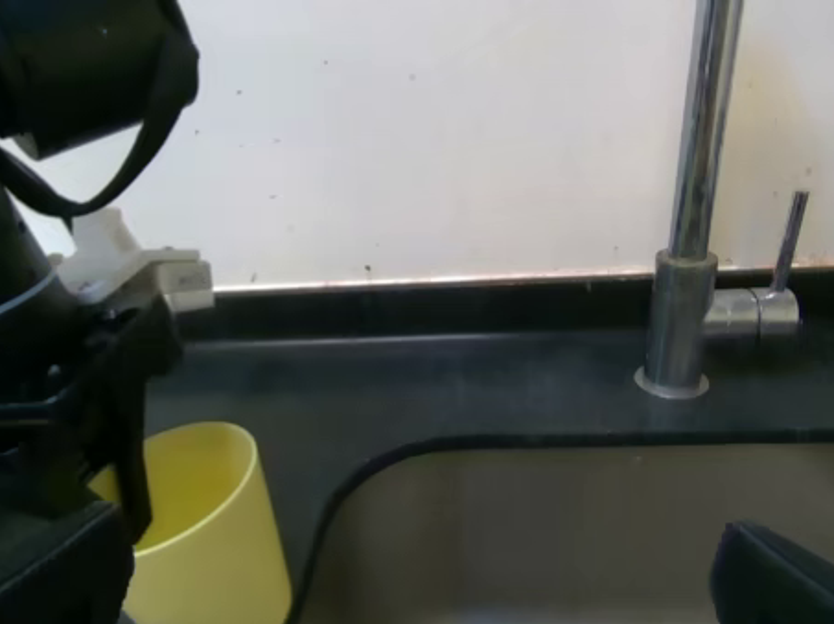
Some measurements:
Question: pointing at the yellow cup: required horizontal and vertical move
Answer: 79 millimetres to the left, 108 millimetres down

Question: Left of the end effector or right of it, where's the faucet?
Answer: right

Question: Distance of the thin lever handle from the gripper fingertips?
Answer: 346 millimetres

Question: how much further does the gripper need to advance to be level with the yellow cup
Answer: 67 millimetres

